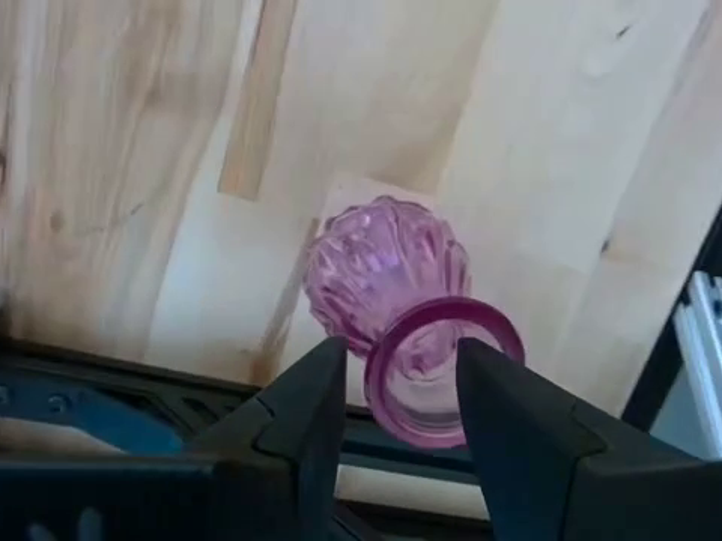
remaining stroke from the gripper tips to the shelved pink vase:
3 cm
